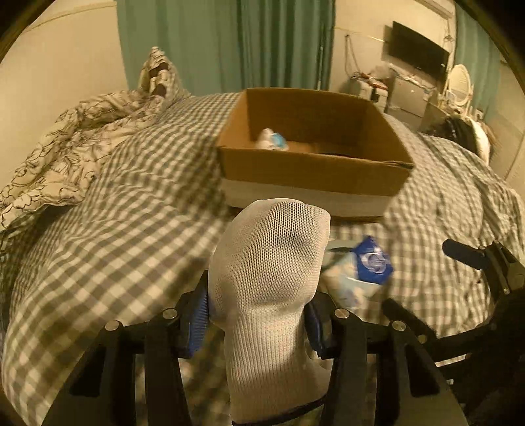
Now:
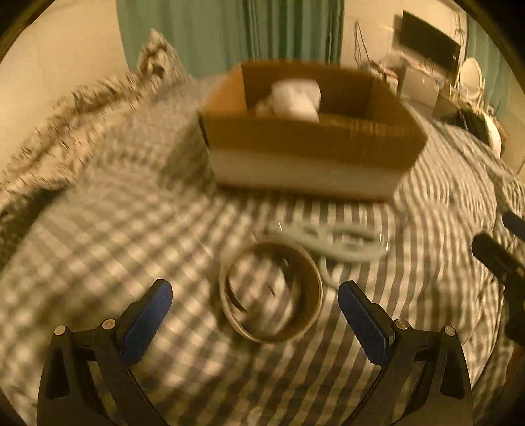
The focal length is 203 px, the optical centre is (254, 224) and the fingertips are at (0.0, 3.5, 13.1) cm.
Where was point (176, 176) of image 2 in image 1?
[189, 200]
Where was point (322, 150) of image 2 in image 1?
[322, 181]
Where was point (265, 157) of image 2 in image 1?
[273, 186]
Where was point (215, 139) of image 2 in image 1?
[229, 170]
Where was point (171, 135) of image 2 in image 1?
[179, 158]
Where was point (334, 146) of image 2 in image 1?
[332, 178]
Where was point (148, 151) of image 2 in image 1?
[159, 174]
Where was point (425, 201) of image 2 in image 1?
[412, 216]
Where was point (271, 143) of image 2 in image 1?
[278, 175]
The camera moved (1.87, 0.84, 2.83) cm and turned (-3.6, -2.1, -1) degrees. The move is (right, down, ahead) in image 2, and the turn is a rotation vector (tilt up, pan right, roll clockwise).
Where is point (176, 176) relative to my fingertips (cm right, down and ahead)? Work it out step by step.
In image 1: (189, 200)
Lens distortion: too large to triangulate
Depth by eye ≈ 22.4 cm
Right of the camera ≈ -9.3 cm
Down from the camera ≈ -5.7 cm
From the fingertips = (right, down, depth) - fingertips = (-9.3, -5.7, 22.4) - (0.0, 3.5, 13.1) = (-9.3, -9.2, 9.3) cm
Between the fingers? no
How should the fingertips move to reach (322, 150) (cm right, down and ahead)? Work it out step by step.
In image 1: (322, 181)
Lens distortion: too large to triangulate
Depth by eye ≈ 15.8 cm
Right of the camera ≈ 5.8 cm
Down from the camera ≈ -6.4 cm
From the fingertips = (right, down, depth) - fingertips = (5.8, -6.4, 15.8) - (0.0, 3.5, 13.1) = (5.8, -9.9, 2.7) cm
Between the fingers? no
